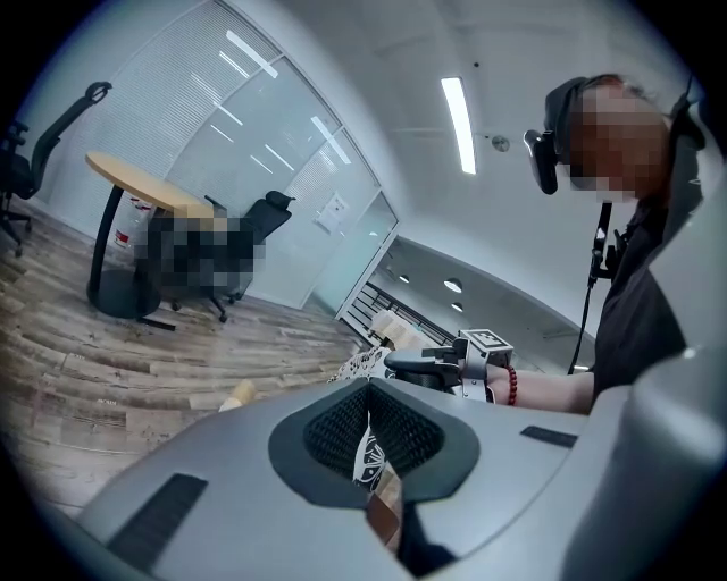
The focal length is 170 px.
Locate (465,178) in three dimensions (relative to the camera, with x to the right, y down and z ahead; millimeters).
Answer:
(1747, -2034, 2478)

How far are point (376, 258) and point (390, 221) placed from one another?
0.78 meters

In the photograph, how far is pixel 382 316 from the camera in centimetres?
204.8

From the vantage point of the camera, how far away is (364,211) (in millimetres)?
2677

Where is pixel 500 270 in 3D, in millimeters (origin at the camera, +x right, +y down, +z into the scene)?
(2147, -359, 2349)

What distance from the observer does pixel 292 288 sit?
7.934 feet

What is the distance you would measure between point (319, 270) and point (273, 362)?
5.495 ft

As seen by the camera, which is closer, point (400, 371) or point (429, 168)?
point (400, 371)

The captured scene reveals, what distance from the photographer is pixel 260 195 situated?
60.66 inches

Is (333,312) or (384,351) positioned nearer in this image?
(384,351)

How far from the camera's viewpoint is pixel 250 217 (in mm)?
1422

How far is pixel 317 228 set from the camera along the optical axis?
2247mm

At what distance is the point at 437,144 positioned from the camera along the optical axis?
213.8 cm

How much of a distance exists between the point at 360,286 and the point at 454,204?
256.2 cm

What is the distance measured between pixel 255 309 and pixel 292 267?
0.78 meters

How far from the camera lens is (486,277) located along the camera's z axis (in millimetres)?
2536

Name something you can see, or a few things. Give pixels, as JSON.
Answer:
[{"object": "cushion", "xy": [360, 363]}, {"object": "round table", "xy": [134, 177]}]
